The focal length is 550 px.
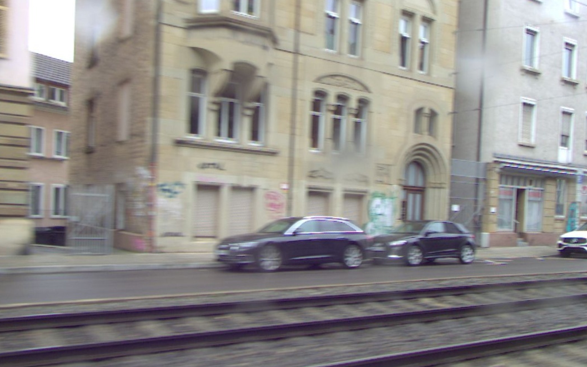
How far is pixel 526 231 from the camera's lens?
28.1 m

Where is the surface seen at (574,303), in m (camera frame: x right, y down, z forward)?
(4.51, 1.89, 9.17)

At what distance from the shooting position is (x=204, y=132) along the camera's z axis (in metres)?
17.6

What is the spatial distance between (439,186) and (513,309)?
16.1m

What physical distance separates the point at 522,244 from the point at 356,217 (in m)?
9.19

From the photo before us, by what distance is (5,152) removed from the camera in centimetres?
1415

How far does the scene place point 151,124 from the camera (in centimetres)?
1656

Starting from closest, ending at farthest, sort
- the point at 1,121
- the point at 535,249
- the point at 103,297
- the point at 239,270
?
the point at 103,297 < the point at 239,270 < the point at 1,121 < the point at 535,249

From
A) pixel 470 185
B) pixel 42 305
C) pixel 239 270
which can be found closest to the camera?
pixel 42 305

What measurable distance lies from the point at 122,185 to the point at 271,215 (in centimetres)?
560

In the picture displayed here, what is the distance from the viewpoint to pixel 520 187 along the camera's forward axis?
2826 centimetres

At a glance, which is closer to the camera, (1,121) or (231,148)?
(1,121)

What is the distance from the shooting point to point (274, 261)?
14991mm

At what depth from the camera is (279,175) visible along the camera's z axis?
1935 cm

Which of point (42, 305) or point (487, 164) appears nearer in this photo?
point (42, 305)

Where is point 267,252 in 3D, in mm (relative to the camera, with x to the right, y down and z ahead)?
(-700, 1749, 14355)

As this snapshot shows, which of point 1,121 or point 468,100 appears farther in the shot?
point 468,100

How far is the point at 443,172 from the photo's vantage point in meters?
24.4

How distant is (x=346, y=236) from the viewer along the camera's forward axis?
1633 centimetres

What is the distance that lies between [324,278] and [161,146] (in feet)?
27.8

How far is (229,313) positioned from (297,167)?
12.6m

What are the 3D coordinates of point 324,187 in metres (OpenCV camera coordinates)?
(1.15, 0.18, 20.93)

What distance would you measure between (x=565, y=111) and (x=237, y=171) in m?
20.2
